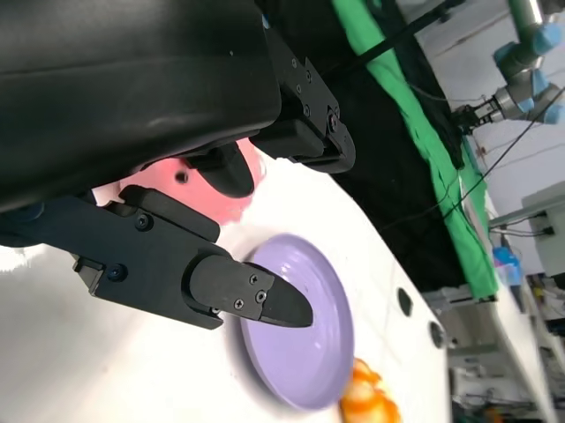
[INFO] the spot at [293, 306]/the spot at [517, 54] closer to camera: The spot at [293, 306].
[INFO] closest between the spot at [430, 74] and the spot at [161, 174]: The spot at [161, 174].
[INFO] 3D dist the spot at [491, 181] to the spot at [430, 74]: 1206 mm.
